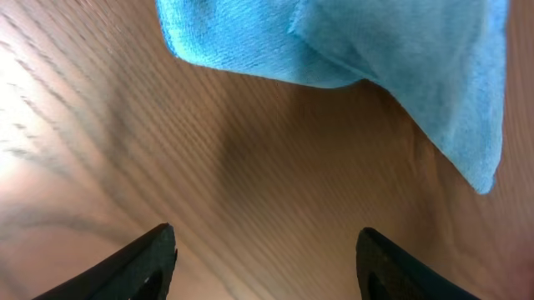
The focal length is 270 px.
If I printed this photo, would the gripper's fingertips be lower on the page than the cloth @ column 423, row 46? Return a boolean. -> true
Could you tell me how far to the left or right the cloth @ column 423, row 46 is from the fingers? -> 3.8 inches to the right
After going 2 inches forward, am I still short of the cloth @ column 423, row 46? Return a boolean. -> true
